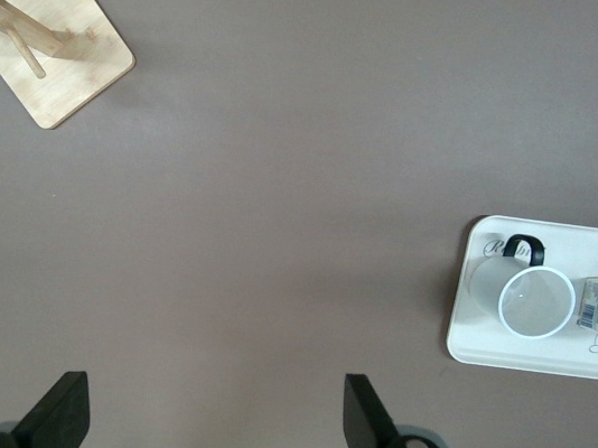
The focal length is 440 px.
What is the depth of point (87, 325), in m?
0.65
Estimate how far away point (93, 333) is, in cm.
64.7
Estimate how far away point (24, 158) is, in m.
0.61
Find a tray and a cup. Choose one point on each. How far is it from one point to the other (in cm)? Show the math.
Tray: pixel (477, 339), depth ≈ 63.4 cm
Cup: pixel (529, 296), depth ≈ 61.8 cm
Offset across the image ≈ 9.3 cm
Depth offset = 63.4 - 61.8 = 1.6 cm
Distance = √(offset across the image² + depth offset²) = √(9.3² + 1.6²) = 9.4 cm
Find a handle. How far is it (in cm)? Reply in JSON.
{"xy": [536, 248], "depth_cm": 59.9}
